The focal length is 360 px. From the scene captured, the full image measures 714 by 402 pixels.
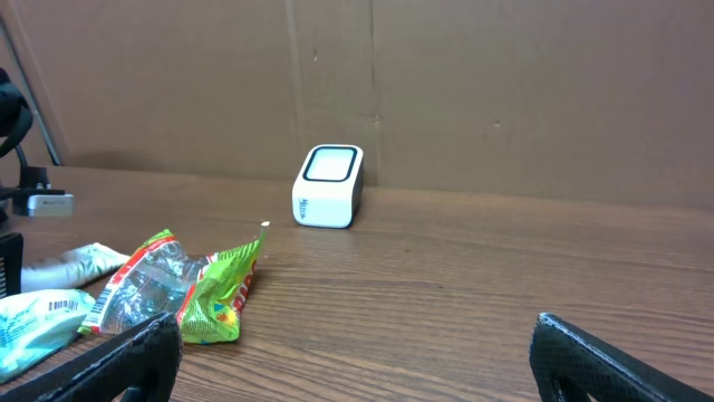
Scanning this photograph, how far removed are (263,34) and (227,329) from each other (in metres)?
0.496

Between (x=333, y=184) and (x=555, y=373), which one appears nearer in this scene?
(x=555, y=373)

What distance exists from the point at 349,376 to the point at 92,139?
2.894ft

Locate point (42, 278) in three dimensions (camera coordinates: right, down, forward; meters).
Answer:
(-0.346, 0.088, 0.399)

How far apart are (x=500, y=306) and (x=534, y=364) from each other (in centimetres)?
29.6

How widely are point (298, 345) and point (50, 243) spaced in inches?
17.92

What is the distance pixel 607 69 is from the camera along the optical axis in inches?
19.20

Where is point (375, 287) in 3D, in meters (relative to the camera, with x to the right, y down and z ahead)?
(0.024, 0.098, 0.403)

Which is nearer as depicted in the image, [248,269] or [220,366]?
[220,366]

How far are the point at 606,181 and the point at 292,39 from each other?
21.52 inches

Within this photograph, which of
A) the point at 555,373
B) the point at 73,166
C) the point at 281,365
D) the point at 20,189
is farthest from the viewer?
the point at 73,166

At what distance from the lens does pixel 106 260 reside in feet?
1.491

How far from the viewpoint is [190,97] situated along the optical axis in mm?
718

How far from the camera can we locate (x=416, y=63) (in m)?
0.560

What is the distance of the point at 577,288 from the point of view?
15.00 inches

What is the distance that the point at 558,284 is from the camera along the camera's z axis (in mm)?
390

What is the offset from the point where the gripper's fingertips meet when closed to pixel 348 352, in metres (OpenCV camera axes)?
(-0.004, 0.102, 0.228)

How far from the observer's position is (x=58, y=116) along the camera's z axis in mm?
860

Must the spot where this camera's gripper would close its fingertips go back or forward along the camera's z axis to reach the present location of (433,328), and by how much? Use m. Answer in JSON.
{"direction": "forward", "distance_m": 0.247}

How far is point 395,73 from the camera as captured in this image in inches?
22.68

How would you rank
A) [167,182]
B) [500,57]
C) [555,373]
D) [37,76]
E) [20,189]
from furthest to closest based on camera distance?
[37,76] > [167,182] > [500,57] > [20,189] > [555,373]

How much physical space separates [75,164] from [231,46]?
58.9cm

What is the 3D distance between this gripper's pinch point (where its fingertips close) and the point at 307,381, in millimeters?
237

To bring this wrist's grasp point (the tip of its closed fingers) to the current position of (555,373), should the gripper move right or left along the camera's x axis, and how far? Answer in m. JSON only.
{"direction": "right", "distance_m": 0.047}

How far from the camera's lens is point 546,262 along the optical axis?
42.5 centimetres

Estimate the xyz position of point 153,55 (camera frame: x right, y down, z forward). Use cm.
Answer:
(-39.3, -28.2, 70.4)

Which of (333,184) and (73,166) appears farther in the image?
(73,166)
